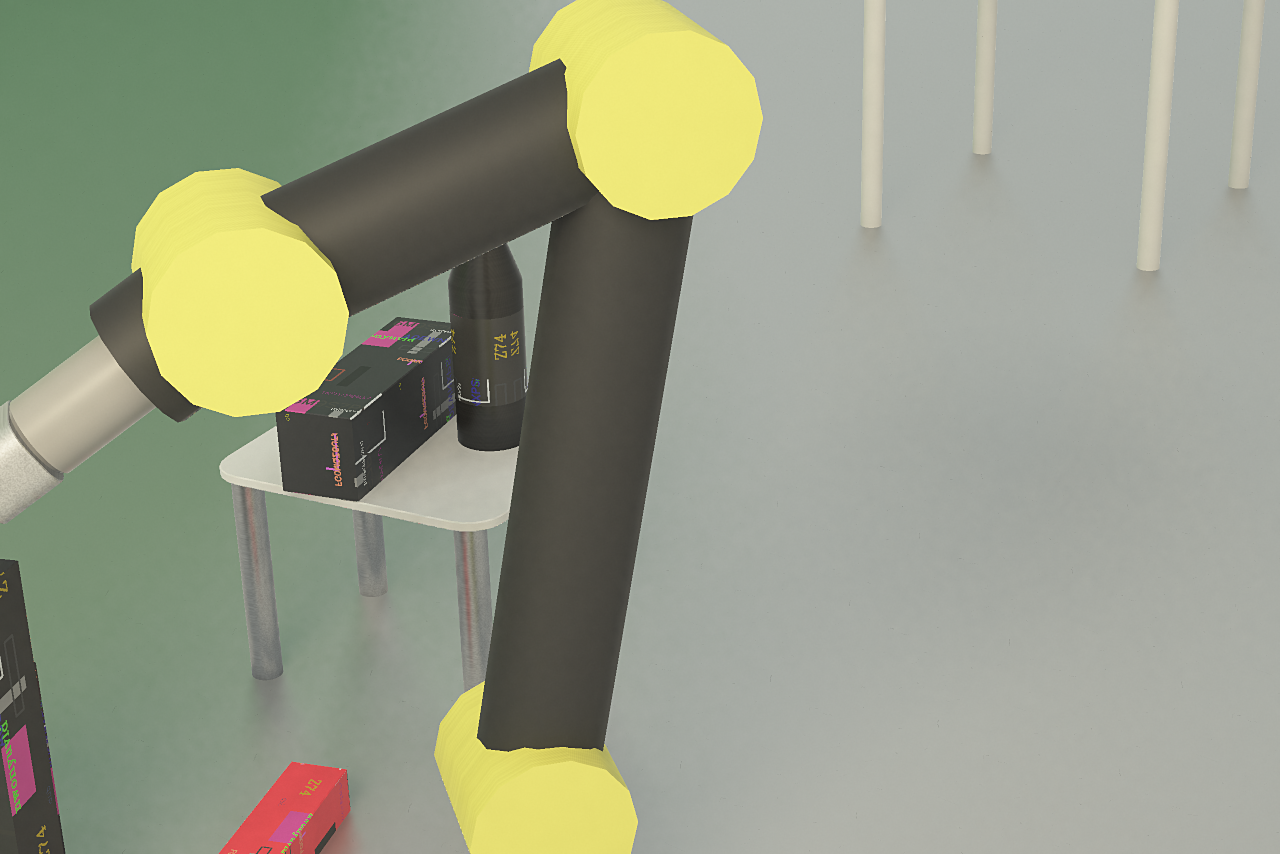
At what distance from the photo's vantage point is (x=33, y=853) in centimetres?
139.8

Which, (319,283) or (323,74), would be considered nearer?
(319,283)

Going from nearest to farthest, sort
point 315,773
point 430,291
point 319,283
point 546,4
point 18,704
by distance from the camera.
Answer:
point 319,283
point 18,704
point 315,773
point 430,291
point 546,4

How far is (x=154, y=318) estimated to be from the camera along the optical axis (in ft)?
3.77

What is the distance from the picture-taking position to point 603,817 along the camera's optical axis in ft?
4.47

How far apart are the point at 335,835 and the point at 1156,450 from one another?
997 millimetres

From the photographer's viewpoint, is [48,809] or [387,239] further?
[48,809]

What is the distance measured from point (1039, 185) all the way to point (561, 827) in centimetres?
188.0

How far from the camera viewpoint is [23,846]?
1.38 m

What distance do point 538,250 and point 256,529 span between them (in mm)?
1120

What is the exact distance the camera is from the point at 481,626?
1.70 m

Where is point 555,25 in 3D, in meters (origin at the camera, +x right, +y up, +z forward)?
(-0.049, 0.234, 1.268)

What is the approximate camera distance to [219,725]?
1.76 metres

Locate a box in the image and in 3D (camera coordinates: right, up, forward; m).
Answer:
(369,411), at (-0.210, 0.012, 1.692)

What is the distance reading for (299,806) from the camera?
1.58 meters

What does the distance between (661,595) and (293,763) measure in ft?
1.42

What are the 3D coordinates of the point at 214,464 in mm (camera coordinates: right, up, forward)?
(-437, -39, 2235)

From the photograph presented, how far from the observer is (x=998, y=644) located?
6.075 feet
